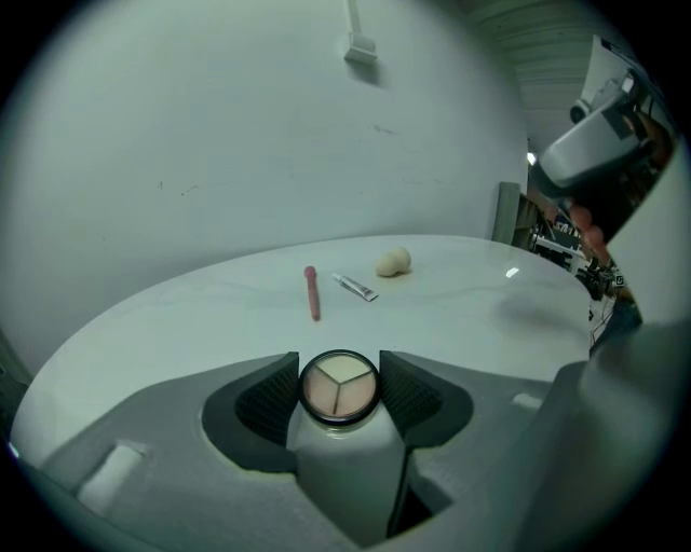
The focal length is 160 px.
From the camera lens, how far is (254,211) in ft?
1.15

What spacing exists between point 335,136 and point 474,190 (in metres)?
0.73

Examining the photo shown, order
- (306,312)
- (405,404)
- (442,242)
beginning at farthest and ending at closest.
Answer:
(442,242) > (306,312) > (405,404)

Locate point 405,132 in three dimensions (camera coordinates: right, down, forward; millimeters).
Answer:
(198, -458, 403)

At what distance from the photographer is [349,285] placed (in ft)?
0.74

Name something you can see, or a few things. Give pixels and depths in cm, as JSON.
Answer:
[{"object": "round three-shade compact", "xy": [338, 386], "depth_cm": 8.8}]

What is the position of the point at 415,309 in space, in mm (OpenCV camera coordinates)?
(82, 41, 176)

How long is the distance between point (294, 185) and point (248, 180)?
10.9 cm

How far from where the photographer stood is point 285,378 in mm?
77

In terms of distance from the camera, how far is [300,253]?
1.180 feet

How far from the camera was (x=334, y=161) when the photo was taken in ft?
1.23

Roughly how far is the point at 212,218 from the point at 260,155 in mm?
187

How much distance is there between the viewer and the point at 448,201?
580 millimetres

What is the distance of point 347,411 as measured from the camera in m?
0.08

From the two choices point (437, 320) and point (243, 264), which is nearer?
point (437, 320)

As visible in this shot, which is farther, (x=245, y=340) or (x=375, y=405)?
(x=245, y=340)

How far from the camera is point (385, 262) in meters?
0.23

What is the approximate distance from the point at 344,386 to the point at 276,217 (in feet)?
1.30
